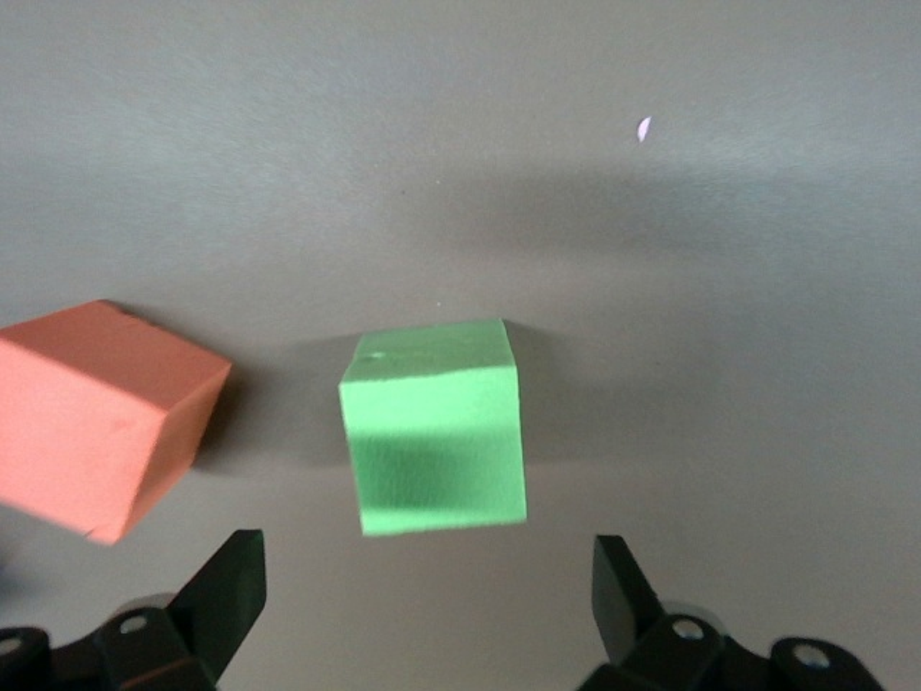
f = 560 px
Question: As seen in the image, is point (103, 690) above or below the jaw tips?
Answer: below

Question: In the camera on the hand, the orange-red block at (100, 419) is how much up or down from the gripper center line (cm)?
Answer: up: 3.7

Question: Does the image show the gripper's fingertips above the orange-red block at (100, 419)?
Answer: no

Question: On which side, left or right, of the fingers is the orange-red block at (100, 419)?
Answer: left

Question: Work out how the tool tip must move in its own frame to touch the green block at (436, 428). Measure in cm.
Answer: right: 0.0 / up: 3.3 / forward: 3.3

